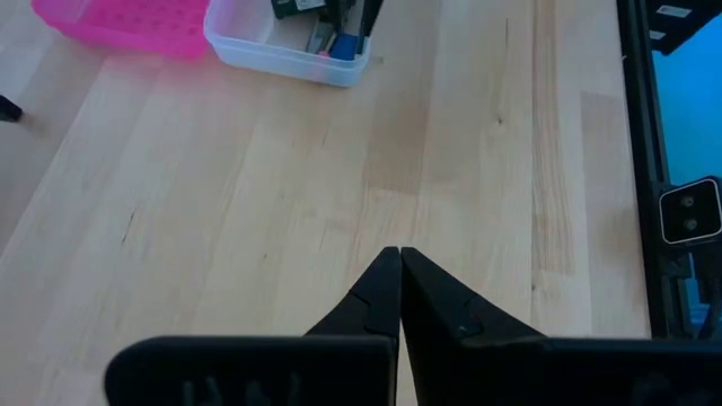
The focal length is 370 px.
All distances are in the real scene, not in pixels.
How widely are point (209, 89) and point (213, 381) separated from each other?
0.318 metres

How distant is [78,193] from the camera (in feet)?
0.878

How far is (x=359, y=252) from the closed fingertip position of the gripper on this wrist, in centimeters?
16.4

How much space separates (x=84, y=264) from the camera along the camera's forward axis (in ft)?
0.822

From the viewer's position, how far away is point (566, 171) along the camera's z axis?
313 millimetres

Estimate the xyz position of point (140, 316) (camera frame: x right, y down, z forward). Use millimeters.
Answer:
(-150, 73, 243)

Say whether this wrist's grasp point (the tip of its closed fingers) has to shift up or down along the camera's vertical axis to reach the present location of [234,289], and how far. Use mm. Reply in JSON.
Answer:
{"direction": "down", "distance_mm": 38}

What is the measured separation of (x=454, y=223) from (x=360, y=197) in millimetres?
76

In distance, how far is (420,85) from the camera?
0.330 metres

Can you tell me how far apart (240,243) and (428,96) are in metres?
0.202

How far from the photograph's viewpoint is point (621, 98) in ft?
1.139

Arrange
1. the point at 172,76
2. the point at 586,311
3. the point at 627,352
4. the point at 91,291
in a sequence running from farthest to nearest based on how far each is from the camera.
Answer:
1. the point at 172,76
2. the point at 586,311
3. the point at 91,291
4. the point at 627,352

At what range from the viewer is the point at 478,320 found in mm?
65

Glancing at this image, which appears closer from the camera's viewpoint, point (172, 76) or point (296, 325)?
point (296, 325)

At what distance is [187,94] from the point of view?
0.999 feet

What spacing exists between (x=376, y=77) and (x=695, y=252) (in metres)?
0.283

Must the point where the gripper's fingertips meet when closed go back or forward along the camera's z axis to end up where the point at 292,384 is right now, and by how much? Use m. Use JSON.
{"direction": "back", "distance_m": 0.074}

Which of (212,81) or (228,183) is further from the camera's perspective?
(212,81)

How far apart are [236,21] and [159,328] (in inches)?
10.66

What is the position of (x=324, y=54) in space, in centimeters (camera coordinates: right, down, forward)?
(-3.6, -13.6, 32.4)

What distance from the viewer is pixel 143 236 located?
0.261 metres

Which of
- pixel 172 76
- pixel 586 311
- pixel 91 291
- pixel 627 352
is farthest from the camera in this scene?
pixel 172 76

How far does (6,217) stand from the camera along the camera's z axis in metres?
0.257

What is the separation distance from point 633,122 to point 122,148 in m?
0.448

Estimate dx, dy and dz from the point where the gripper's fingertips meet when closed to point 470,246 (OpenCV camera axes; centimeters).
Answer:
(7.2, 1.1, 17.2)

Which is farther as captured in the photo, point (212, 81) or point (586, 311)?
point (212, 81)

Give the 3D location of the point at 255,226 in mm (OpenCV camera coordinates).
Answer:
(-81, 14, 271)
